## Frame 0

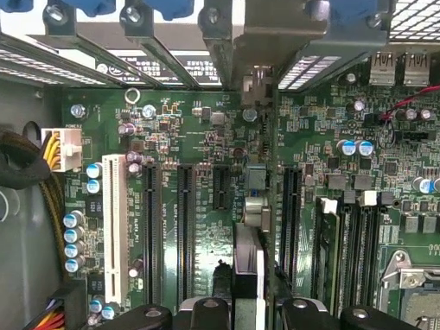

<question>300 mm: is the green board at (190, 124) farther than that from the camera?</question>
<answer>No.</answer>
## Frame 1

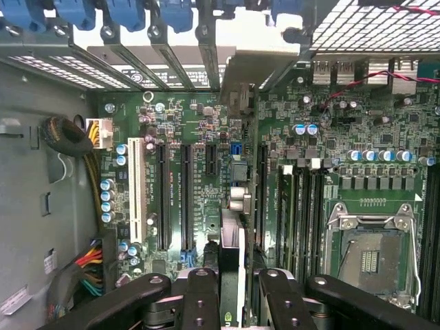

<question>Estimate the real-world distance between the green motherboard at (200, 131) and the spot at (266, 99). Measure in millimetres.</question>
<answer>60</answer>
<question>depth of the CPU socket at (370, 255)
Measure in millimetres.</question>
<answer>230</answer>
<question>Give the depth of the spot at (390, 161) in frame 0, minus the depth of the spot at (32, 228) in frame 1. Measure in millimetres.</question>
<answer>32</answer>
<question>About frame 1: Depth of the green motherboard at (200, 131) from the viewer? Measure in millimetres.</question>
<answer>224</answer>
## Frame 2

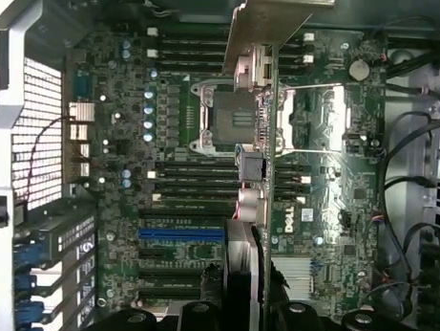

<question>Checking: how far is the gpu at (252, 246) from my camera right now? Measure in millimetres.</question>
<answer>128</answer>
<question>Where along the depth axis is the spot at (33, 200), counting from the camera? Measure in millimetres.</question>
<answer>284</answer>
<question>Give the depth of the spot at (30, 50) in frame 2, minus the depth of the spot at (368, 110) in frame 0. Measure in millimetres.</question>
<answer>68</answer>
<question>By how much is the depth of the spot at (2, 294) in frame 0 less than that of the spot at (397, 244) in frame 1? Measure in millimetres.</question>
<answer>60</answer>
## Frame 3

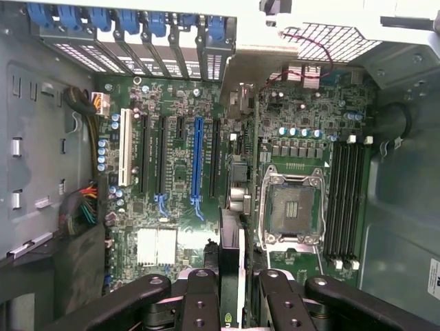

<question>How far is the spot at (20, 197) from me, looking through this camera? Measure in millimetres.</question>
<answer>198</answer>
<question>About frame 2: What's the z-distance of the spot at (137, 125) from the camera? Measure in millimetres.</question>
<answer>370</answer>
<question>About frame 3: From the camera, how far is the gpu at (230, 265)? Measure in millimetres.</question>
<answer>124</answer>
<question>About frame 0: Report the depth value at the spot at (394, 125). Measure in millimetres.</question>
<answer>190</answer>
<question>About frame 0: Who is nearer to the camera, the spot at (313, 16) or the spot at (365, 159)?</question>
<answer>spot at (313, 16)</answer>
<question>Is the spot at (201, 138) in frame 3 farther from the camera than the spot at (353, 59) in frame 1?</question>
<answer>Yes.</answer>
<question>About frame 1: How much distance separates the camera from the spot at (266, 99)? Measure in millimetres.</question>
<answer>220</answer>
